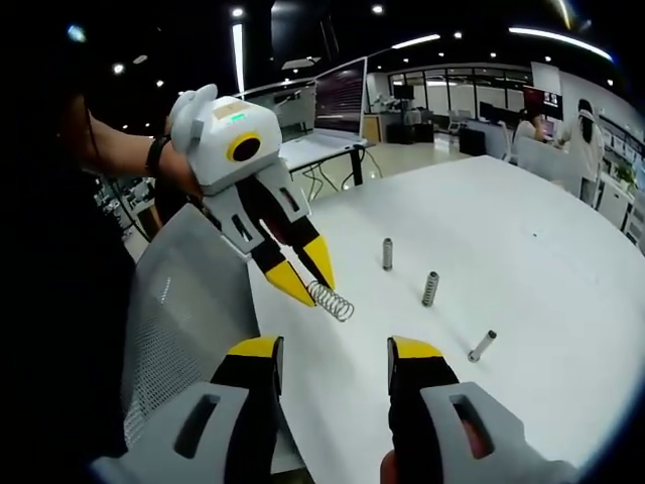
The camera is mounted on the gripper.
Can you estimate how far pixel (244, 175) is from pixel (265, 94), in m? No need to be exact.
About 6.44 m.
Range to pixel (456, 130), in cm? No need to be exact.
About 408 cm.
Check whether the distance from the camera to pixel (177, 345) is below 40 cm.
Yes.
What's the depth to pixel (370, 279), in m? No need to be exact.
About 0.34 m.
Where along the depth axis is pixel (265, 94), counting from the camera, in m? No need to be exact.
About 4.70 m.
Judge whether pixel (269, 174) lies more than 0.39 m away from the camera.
No.
